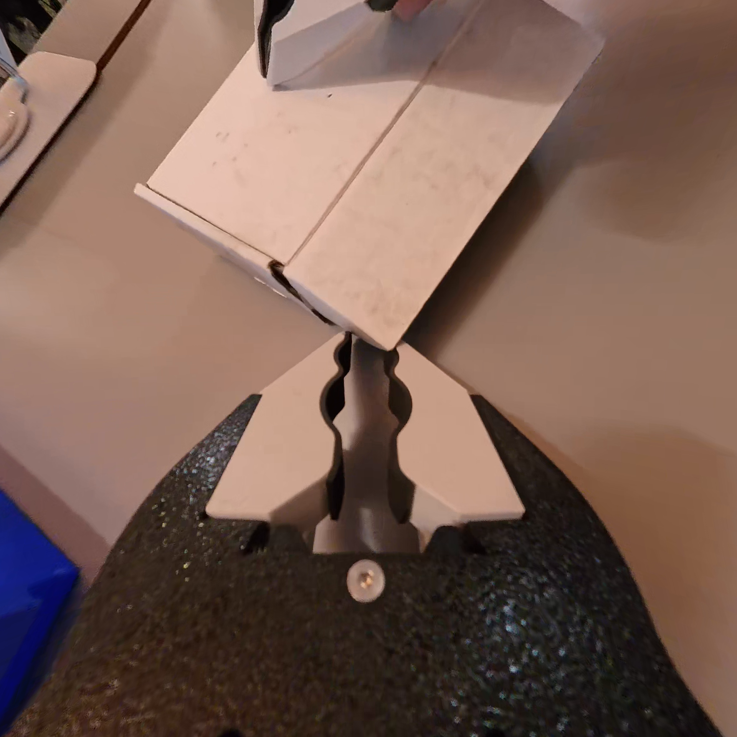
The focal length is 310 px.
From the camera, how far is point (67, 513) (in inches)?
7.16

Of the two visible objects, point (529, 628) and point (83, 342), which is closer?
point (529, 628)

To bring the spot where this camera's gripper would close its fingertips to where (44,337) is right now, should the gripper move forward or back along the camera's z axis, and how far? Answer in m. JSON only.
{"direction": "forward", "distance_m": 0.077}

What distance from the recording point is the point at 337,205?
0.401 feet

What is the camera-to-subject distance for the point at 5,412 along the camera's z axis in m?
0.220

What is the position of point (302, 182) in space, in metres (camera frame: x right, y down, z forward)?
(-0.027, -0.077, 0.128)

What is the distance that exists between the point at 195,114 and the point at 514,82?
0.827ft

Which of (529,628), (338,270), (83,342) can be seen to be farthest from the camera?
(83,342)

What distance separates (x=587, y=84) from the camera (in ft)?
0.525

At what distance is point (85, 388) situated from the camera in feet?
0.671

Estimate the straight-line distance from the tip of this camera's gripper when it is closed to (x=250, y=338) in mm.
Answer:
73

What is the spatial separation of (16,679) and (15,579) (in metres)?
0.056

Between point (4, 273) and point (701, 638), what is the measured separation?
0.483 meters

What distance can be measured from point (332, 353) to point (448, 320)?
0.212 ft

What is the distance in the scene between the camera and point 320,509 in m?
0.071

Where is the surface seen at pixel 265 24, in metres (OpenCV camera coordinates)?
(-0.041, -0.137, 0.123)

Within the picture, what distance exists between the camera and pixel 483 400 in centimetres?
9.4

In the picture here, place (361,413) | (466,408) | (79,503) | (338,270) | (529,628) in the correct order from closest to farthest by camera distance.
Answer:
(529,628), (466,408), (338,270), (361,413), (79,503)

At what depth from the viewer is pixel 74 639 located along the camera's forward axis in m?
0.164

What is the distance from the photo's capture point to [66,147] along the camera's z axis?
294 millimetres

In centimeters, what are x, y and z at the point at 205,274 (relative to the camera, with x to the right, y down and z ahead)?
(-10.6, -6.1, 20.1)

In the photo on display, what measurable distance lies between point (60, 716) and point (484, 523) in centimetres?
6.8

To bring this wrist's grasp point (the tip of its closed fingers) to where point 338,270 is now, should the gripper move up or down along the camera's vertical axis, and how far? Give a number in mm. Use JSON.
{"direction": "up", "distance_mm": 23}

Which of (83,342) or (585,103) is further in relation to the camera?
(83,342)

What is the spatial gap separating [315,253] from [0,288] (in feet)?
1.066

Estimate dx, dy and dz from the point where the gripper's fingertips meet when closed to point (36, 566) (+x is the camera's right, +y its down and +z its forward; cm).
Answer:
(-17.0, 11.6, 0.5)

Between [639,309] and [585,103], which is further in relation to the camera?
[585,103]
